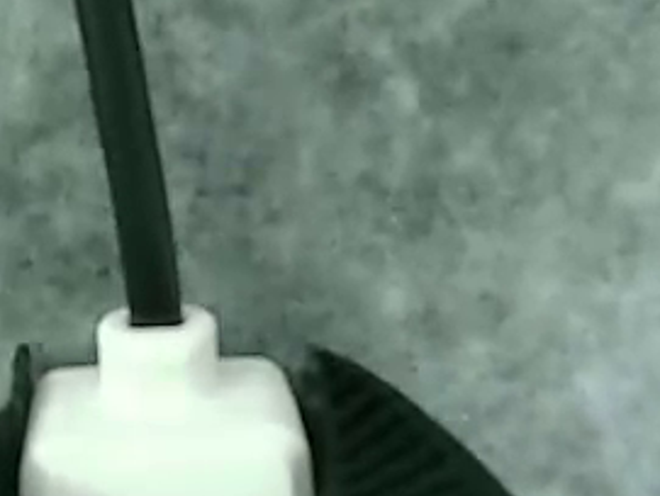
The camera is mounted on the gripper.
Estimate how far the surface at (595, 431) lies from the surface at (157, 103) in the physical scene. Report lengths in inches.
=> Approx. 2.4 in
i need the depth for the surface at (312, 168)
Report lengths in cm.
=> Approx. 11.1 cm
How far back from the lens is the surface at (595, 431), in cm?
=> Approx. 12.9 cm
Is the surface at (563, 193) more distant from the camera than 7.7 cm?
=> Yes
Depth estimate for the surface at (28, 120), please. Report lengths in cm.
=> Approx. 10.3 cm
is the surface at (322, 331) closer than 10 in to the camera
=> Yes
